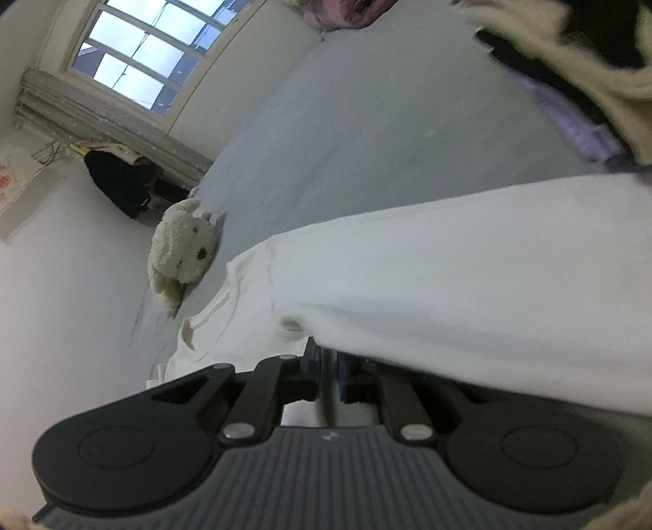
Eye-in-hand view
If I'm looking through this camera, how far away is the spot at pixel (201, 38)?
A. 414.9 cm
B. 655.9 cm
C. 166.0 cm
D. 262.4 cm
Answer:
C
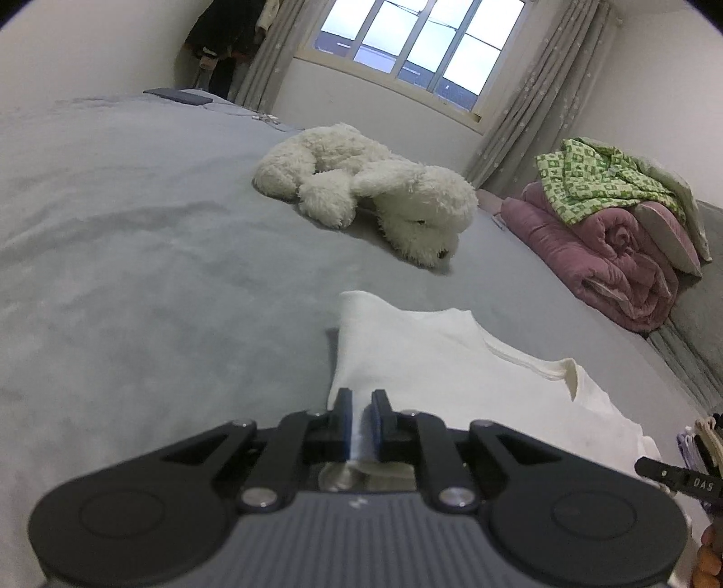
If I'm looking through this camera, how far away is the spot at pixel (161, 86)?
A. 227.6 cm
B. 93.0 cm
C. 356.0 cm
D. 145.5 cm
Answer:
D
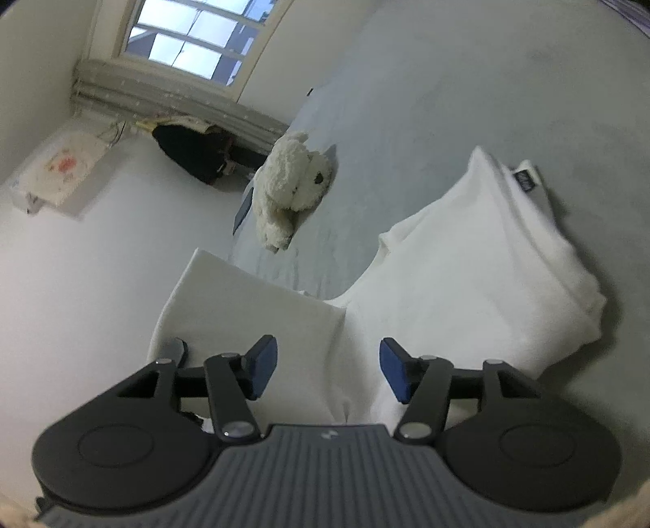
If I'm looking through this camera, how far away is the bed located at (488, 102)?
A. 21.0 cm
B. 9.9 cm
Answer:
A
